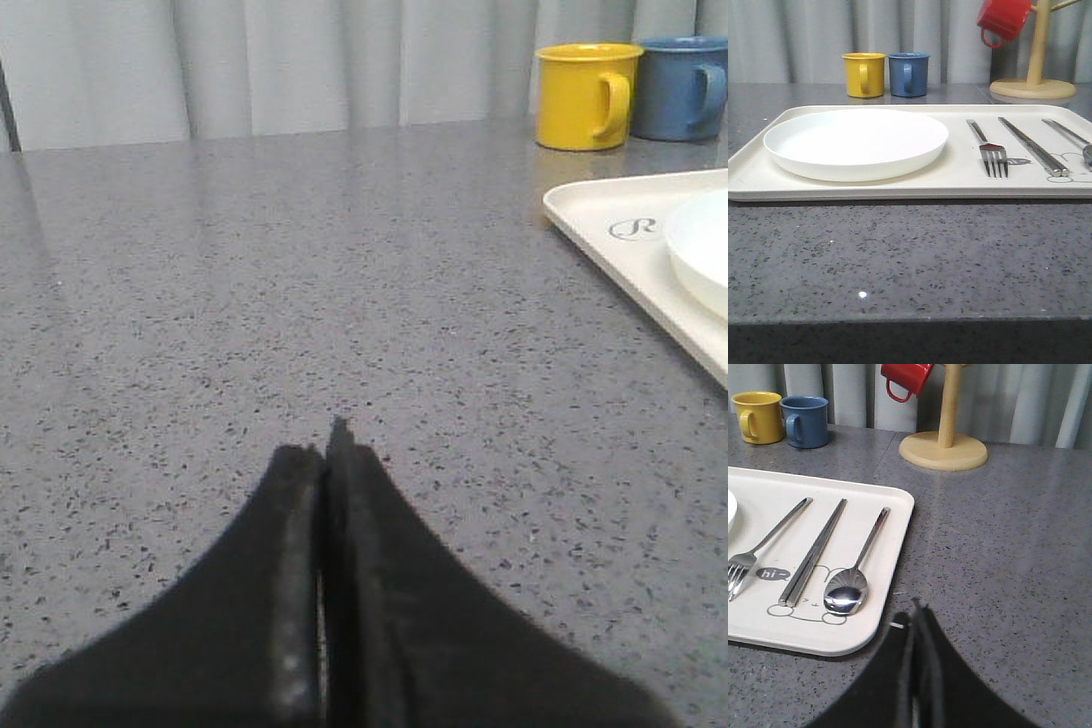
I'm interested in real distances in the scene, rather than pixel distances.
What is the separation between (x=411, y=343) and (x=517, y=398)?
5.7 cm

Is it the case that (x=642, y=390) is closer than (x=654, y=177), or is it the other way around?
(x=642, y=390)

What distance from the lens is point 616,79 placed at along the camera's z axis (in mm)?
530

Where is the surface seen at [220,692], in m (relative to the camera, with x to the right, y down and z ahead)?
(-0.011, 0.025, 0.058)

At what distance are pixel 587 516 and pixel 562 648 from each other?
0.516ft

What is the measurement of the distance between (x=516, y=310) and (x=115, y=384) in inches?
6.89

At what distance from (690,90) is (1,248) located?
0.49 metres

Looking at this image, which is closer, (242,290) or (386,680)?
(386,680)

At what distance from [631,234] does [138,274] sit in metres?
0.26

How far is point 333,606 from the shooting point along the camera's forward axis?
3.83 inches

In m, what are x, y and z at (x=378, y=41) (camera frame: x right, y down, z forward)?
(0.013, -0.287, 0.655)

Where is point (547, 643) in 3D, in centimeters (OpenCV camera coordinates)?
(1.7, 2.5, 7.0)

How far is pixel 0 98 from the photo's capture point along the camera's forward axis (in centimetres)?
63.5

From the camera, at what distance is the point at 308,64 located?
2.120 feet

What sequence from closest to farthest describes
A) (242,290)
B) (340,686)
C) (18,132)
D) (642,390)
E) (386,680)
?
(386,680) < (340,686) < (642,390) < (242,290) < (18,132)

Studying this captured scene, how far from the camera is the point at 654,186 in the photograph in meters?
0.46

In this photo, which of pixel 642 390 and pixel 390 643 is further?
pixel 642 390

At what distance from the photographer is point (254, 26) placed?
624mm

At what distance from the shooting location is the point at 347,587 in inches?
3.51

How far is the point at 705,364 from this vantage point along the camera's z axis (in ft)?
0.90

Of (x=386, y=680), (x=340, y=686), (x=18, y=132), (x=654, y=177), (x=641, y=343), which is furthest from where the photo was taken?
(x=18, y=132)

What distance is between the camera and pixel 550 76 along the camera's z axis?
0.56 m

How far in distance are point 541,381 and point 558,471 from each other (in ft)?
0.18
